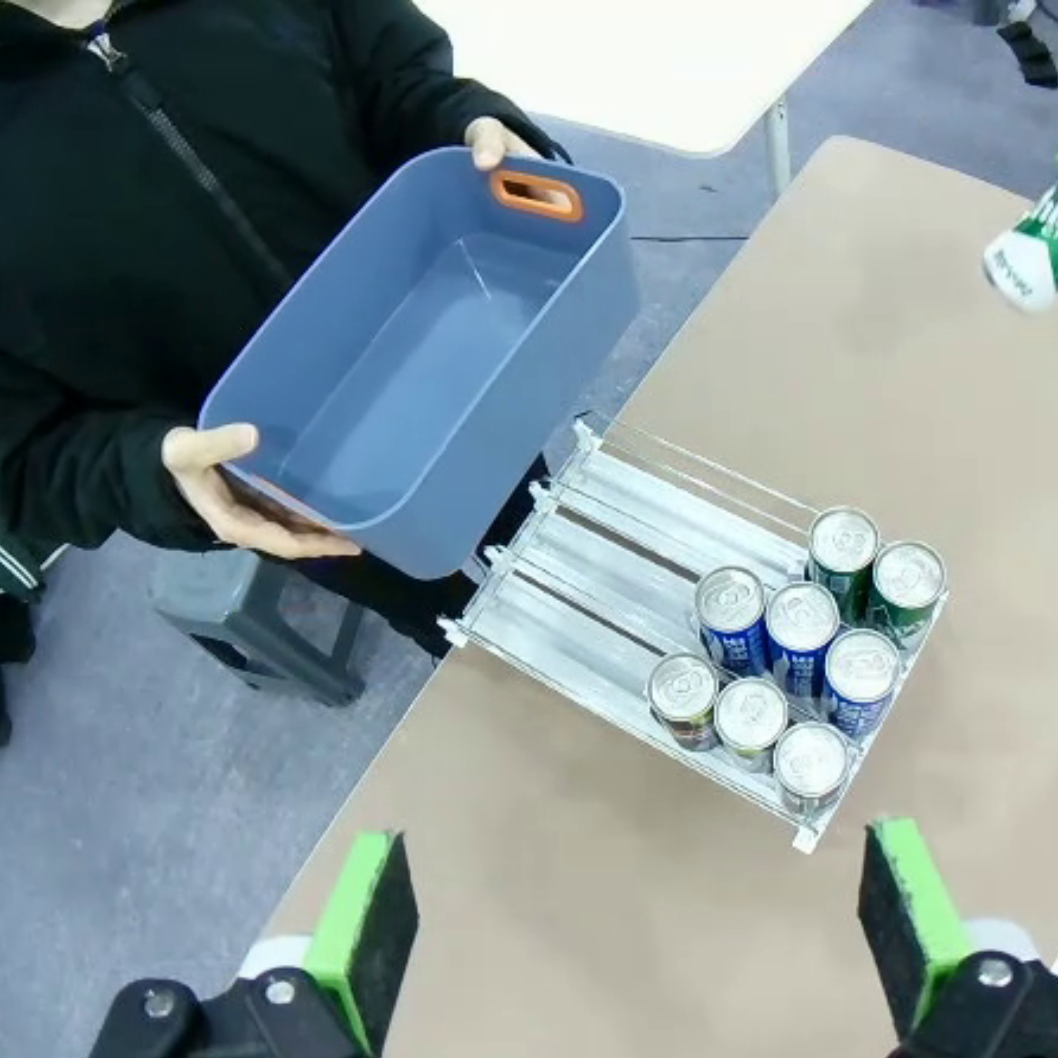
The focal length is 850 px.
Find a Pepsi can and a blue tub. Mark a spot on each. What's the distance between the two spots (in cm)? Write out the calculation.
Pepsi can: at (727, 598), depth ≈ 60.2 cm
Blue tub: at (437, 342), depth ≈ 61.7 cm
Gap in the image plane ≈ 28.8 cm
Depth gap = 61.7 − 60.2 = 1.5 cm
Total distance = √(gap in the image plane² + depth gap²) = √(28.8² + 1.5²) = 28.8 cm
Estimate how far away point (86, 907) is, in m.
1.66
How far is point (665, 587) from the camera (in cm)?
75.9
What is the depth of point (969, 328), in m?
0.81
